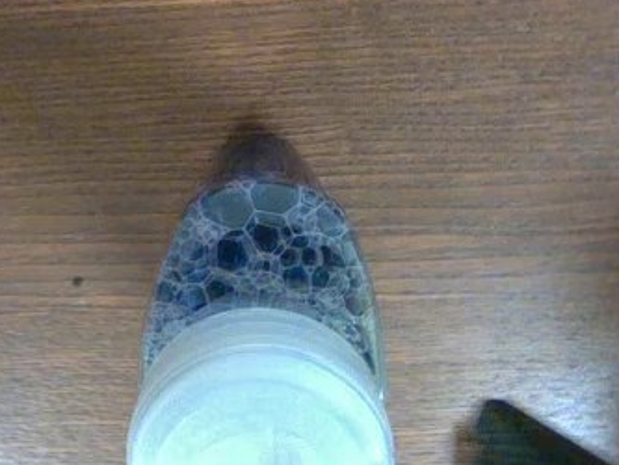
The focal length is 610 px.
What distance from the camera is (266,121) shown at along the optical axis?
20.3cm

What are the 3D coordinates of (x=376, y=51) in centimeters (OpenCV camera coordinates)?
(2.1, -6.0, 20.2)

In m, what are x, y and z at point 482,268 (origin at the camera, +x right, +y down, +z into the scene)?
(0.059, 0.013, 0.220)

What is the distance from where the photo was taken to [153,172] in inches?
8.02

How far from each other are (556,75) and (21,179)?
0.184 metres

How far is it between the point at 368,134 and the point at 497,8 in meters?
0.057

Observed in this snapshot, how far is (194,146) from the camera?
0.203 metres

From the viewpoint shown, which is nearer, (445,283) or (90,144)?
(90,144)

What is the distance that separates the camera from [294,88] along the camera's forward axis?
20.2 centimetres

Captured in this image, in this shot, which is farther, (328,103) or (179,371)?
(328,103)

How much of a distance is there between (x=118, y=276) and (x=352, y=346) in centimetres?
12.8

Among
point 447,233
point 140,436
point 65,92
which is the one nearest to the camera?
point 140,436

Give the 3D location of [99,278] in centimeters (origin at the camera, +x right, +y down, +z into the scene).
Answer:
(-7.6, 1.6, 21.0)

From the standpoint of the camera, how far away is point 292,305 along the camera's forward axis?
10.7cm

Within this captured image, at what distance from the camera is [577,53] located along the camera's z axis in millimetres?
207

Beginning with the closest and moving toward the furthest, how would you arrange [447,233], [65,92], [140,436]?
1. [140,436]
2. [65,92]
3. [447,233]

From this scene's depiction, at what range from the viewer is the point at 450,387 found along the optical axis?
229 millimetres

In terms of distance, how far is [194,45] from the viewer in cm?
19.6

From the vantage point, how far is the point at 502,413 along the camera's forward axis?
93mm

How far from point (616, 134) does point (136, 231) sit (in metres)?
0.165

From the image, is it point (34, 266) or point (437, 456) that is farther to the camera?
point (437, 456)

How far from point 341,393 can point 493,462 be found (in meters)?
0.025

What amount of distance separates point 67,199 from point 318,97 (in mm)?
94
